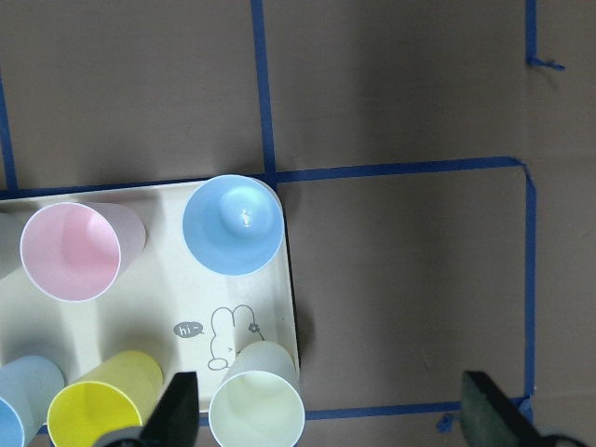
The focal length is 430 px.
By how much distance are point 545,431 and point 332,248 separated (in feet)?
0.954

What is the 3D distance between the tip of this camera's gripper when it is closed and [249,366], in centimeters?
20.7

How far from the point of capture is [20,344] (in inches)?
16.64

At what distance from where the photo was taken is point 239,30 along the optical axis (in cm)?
38.0

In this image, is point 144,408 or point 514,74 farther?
point 514,74

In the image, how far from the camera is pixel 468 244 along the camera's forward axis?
0.409 metres

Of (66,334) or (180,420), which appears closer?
(180,420)

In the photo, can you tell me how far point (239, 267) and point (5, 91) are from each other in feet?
0.888

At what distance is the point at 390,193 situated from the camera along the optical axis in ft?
1.319

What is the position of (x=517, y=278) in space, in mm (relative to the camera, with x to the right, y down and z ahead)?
(208, 51, 415)

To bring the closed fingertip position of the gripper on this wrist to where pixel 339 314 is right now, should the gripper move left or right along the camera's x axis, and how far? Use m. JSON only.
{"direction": "right", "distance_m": 0.026}

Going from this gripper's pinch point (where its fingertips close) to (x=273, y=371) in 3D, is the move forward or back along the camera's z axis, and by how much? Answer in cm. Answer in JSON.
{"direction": "forward", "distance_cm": 18.5}

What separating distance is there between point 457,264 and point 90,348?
1.200 feet

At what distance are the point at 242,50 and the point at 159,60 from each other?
0.074 m

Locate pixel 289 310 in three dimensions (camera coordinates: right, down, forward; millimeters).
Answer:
(-11, 82, 416)

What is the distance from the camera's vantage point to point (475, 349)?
0.426 metres

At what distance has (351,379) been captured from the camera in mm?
431

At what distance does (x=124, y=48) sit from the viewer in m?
0.382

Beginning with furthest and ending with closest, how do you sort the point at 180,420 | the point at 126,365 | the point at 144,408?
the point at 126,365
the point at 144,408
the point at 180,420

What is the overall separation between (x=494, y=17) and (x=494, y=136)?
0.103 metres

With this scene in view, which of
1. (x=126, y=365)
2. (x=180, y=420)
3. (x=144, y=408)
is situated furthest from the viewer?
(x=126, y=365)

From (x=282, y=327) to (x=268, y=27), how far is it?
0.908 ft

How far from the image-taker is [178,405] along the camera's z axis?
0.122 m

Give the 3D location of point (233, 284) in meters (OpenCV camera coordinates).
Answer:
(-0.064, 0.057, 0.415)

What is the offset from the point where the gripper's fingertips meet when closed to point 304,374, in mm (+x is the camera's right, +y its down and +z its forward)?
(-9, 92, 271)

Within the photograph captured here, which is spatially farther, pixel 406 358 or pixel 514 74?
pixel 406 358

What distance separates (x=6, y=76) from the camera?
1.263ft
